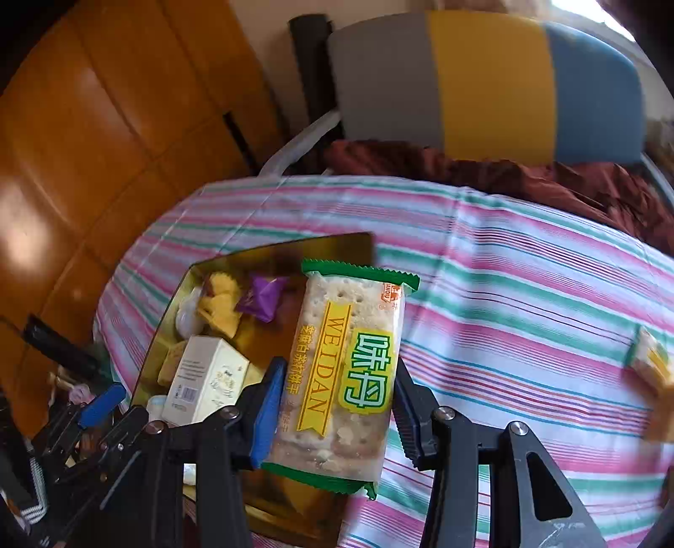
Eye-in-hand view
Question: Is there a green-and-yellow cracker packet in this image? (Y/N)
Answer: Y

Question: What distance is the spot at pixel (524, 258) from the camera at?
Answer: 23.7 cm

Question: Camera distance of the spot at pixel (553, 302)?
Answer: 19.9 cm

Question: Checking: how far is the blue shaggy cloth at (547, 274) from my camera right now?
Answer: not in the image

